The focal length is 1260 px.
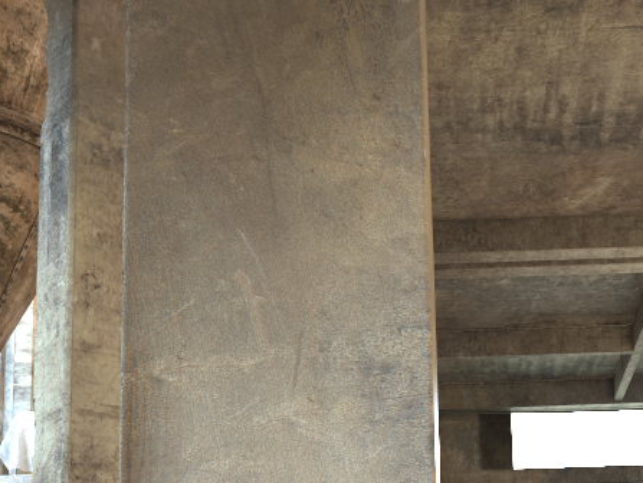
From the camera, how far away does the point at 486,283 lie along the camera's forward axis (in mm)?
22506

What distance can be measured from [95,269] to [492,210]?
14.1 meters

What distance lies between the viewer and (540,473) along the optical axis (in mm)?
27686

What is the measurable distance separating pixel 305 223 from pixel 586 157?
13765 millimetres

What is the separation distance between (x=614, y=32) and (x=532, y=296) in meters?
8.81

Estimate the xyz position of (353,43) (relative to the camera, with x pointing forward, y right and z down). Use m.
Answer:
(4.95, 0.13, -0.71)

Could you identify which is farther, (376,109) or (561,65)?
(561,65)

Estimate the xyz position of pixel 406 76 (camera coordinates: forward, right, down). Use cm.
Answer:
(487, 32, -59)

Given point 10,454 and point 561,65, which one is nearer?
point 10,454

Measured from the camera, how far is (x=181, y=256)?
471 cm

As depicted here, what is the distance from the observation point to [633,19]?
14.7 meters

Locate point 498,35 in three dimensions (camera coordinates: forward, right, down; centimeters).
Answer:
(1511, 204, -233)

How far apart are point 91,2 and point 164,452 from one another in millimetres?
2781

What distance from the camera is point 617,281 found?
22.3m

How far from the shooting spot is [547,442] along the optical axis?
185 ft

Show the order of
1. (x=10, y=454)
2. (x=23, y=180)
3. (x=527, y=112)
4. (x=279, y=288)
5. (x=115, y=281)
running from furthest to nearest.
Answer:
(x=527, y=112) → (x=10, y=454) → (x=23, y=180) → (x=115, y=281) → (x=279, y=288)

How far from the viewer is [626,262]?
20.1 meters

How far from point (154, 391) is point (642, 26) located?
455 inches

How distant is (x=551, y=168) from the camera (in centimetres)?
1824

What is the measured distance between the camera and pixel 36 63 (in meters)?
7.55

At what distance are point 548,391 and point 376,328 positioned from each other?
24.2 m

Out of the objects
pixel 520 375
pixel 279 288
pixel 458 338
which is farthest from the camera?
pixel 520 375

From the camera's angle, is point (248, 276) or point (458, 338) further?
point (458, 338)
